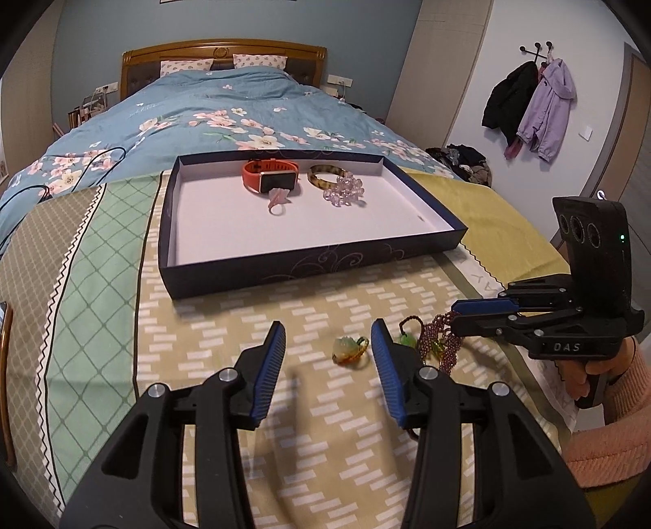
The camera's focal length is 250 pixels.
What's the range from the camera to the spot at (411, 207)? Answer in a sentence. Answer: In camera coordinates, the spot at (411, 207) has a depth of 0.326 metres.
For this image, determine the depth of the spot at (389, 194). Answer in a sentence. Answer: Along the camera's viewing axis, the spot at (389, 194) is 0.336 metres out.
Please report the distance between the lens and the spot at (245, 75). Answer in a sentence. Answer: The scene depth at the spot at (245, 75) is 1.374 metres.
Report the depth value at the spot at (252, 311). Answer in a sentence. Answer: Looking through the camera, the spot at (252, 311) is about 0.162 metres away.
I need to know: is the spot at (432, 145) over 1 metre from the camera? Write 1 for yes and 0 for no. Answer: 1
Are the camera and the spot at (488, 294) separated by more than 0.1 metres? Write 1 for yes and 0 for no. Answer: 1
How far away does the spot at (158, 226) sit from the point where this was shot? Answer in a sentence. Answer: The distance from the camera to the spot at (158, 226) is 0.197 metres.
If you stretched a string from the spot at (389, 194) straight to the spot at (411, 207), how long would it be? Answer in a sentence. Answer: A straight line from the spot at (389, 194) to the spot at (411, 207) would be 0.036 metres long.
